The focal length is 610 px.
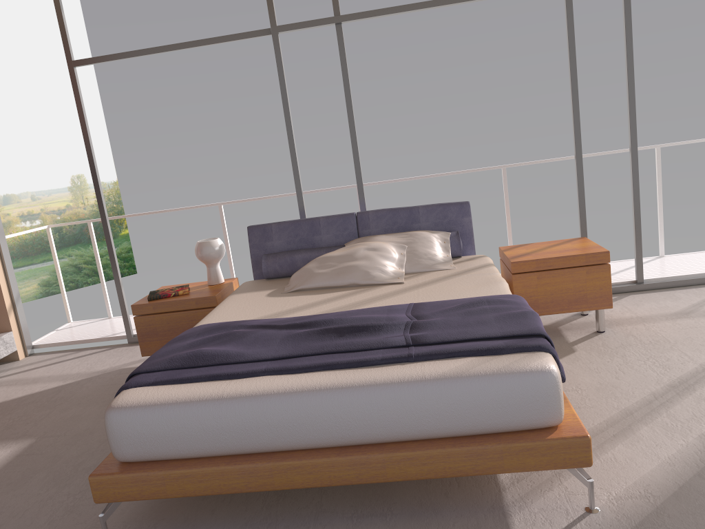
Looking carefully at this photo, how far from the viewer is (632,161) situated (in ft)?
15.5

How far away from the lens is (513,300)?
3.03 metres

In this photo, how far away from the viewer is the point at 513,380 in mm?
2263

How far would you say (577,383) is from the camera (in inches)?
133

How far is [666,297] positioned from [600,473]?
2.60m

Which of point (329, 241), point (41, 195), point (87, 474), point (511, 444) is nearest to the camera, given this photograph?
point (511, 444)

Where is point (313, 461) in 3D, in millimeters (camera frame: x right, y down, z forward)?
(-150, 758, 2347)

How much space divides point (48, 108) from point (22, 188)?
2.96 meters

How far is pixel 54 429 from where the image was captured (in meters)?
3.76

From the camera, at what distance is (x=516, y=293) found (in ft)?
13.3

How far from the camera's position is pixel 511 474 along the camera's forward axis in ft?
8.54

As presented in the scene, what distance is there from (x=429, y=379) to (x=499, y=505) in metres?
0.60

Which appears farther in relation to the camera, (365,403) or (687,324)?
(687,324)

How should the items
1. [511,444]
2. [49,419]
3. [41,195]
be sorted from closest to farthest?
[511,444] < [49,419] < [41,195]

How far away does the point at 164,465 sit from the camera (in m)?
2.45

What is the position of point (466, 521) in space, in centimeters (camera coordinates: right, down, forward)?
(44, 98, 233)

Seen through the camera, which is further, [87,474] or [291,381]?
[87,474]

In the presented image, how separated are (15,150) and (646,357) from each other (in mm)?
21928

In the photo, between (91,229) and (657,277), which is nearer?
(657,277)

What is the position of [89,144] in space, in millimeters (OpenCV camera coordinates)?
(-2183, -993, 5075)

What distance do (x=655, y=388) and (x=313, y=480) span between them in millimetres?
1931

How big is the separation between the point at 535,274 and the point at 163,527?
105 inches

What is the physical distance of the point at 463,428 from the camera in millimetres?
2311
